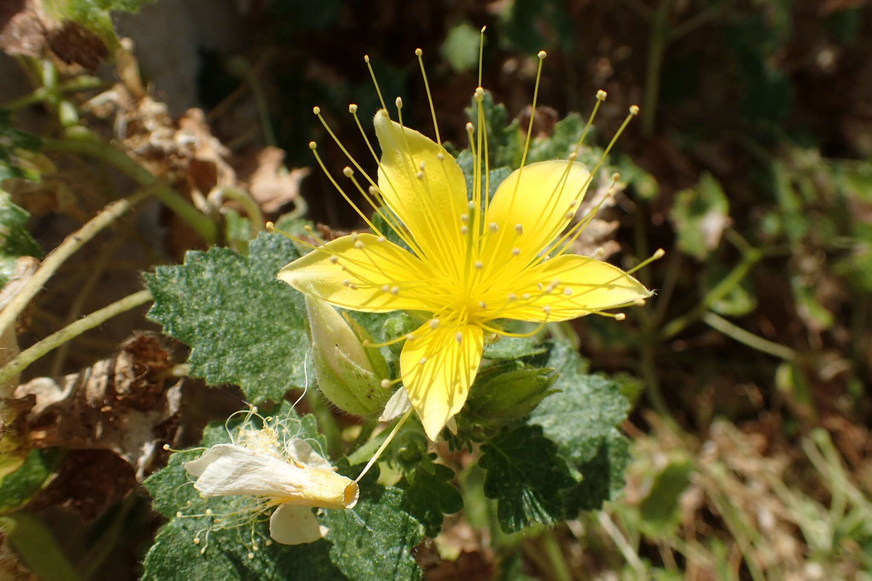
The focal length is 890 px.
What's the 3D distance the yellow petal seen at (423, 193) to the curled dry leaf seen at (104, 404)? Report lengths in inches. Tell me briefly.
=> Close to 2 in.
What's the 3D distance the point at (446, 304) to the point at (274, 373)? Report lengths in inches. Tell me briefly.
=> Close to 1 in.
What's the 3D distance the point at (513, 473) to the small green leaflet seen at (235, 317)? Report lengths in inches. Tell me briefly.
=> Close to 2 in.
